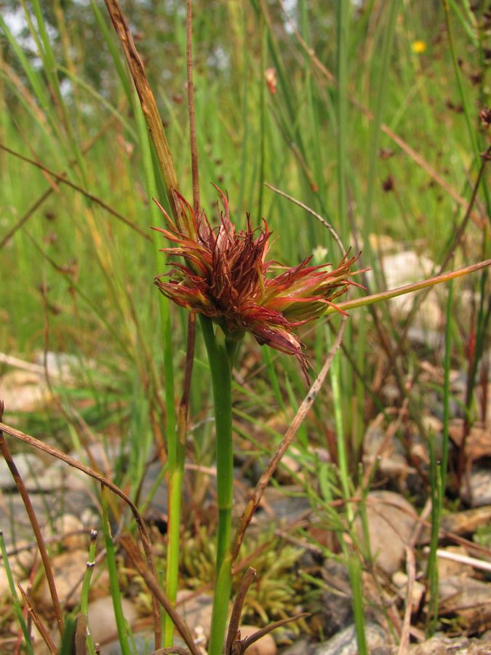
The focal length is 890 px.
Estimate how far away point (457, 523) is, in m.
0.232
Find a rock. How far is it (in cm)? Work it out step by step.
Position in the image: (406, 276)
Edge pixels: (396, 253), (433, 331)
Span in the image = √((433 − 396)² + (331 − 253)²) = 86 px
Real span ≈ 3.5 cm
Distance = focal length × real span / span in the image = 890 × 3.5 / 86 = 36.2 cm
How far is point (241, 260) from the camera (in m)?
0.141
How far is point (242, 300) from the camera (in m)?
0.142
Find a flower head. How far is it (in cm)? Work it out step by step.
Position in the image: (246, 279)
Edge pixels: (154, 228), (321, 314)
Span in the image = √((321 − 154)² + (314 − 228)²) = 188 px
Real span ≈ 3.0 cm
Distance = focal length × real span / span in the image = 890 × 3.0 / 188 = 14.2 cm
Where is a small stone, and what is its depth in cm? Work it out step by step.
Position in the image: (388, 528)
Edge pixels: (388, 491), (389, 574)
Span in the image = √((389 − 388)² + (574 − 491)²) = 83 px
Real span ≈ 2.1 cm
Distance = focal length × real span / span in the image = 890 × 2.1 / 83 = 22.5 cm
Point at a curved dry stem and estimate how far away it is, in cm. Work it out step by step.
Position in the image: (284, 445)
Edge pixels: (232, 561), (345, 319)
Span in the image = √((345 − 232)² + (561 − 319)²) = 267 px
Real span ≈ 4.6 cm
Distance = focal length × real span / span in the image = 890 × 4.6 / 267 = 15.3 cm
